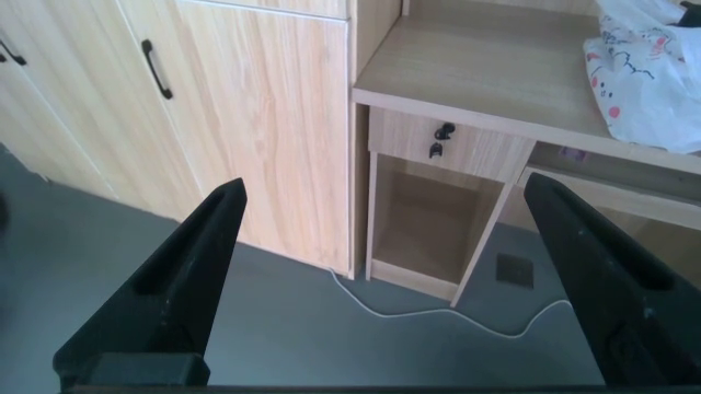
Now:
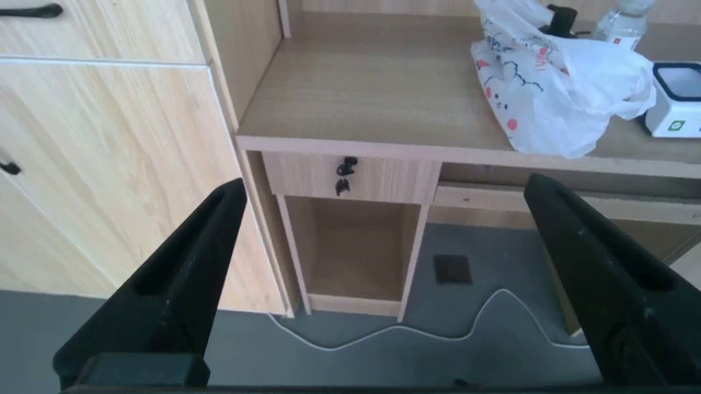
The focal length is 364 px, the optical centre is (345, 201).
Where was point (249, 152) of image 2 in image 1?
[358, 105]
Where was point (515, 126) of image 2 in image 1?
[617, 114]
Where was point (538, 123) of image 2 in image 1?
[645, 112]
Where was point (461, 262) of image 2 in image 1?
[525, 264]
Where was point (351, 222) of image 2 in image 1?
[422, 204]
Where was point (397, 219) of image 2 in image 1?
[470, 205]
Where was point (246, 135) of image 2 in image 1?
[362, 88]
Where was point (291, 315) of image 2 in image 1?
[352, 277]
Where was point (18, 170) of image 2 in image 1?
[171, 95]
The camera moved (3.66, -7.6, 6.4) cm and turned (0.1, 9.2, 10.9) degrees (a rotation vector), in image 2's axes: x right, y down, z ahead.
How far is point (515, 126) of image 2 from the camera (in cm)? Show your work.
Same point in image 1: (617, 114)
Lens distortion: small
With the camera's turn undone = (617, 114) rotated by (-0.1, -9.2, -10.9) degrees = (517, 83)
Parallax in y = 83 − 126 = -43 px
Pixels from centre = 83 − 201 = -118 px
Depth = (focal length × move down − pixels from centre × move ahead) / parallax = (364 × (-7.6) − (-118) × 6.4) / (-43) = (-2766.4 − (-755.2)) / (-43) = -2011.2 / (-43) = 46.8 cm
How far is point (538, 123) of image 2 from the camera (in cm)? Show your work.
Same point in image 1: (645, 112)
Lens distortion: small
With the camera's turn undone = (645, 112) rotated by (-0.1, -9.2, -10.9) degrees = (539, 78)
Parallax in y = 78 − 123 = -45 px
Pixels from centre = 78 − 201 = -123 px
Depth = (focal length × move down − pixels from centre × move ahead) / parallax = (364 × (-7.6) − (-123) × 6.4) / (-45) = (-2766.4 − (-787.2)) / (-45) = -1979.2 / (-45) = 44.0 cm
